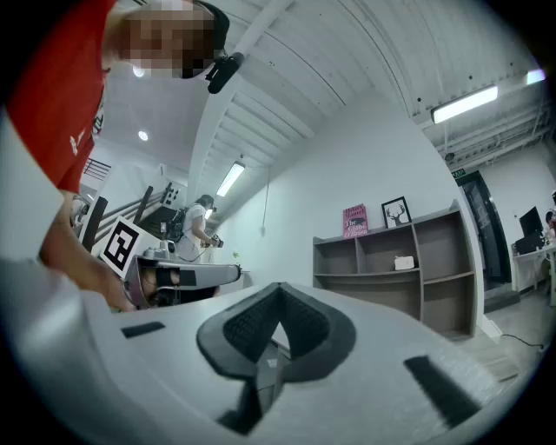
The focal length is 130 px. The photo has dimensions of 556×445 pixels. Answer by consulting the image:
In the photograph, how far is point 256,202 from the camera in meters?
2.453

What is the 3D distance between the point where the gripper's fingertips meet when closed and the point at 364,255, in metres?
0.831

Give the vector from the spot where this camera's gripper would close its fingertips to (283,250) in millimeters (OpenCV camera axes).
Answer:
(55, 297, 1305)

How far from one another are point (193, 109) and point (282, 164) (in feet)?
6.756

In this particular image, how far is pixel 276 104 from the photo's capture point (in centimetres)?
129.3

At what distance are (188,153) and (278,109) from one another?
9.135 feet

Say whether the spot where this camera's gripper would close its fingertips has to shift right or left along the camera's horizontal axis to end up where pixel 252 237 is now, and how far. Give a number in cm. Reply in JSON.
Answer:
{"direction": "left", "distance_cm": 44.3}

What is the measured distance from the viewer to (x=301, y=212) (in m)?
1.370

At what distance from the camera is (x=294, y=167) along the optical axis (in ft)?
5.762

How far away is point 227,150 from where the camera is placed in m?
2.259

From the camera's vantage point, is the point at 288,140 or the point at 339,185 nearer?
the point at 339,185

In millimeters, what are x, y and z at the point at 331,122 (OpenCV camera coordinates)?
(661, -1217, 1384)

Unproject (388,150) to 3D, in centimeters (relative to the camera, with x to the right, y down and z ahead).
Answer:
(82.0, -51.0, 74.8)

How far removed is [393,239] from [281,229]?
1.139m

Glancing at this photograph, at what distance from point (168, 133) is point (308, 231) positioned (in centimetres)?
369.3

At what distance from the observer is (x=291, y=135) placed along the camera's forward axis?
1.866 meters

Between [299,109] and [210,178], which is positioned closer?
[299,109]

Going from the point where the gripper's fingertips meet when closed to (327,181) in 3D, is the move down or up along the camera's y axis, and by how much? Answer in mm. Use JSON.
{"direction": "up", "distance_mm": 414}

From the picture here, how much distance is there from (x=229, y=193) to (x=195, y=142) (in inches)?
73.52

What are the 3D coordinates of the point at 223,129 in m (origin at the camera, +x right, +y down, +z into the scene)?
(-0.918, -1.486, 1.829)

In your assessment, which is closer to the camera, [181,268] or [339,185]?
[181,268]

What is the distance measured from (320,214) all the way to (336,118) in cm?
127.1

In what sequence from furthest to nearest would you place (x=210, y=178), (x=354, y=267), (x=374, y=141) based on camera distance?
(x=210, y=178)
(x=374, y=141)
(x=354, y=267)

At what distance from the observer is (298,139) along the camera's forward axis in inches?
75.83

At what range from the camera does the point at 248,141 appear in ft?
6.758

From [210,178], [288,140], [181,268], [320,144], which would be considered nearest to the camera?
[181,268]

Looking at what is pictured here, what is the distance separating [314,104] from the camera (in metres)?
1.356
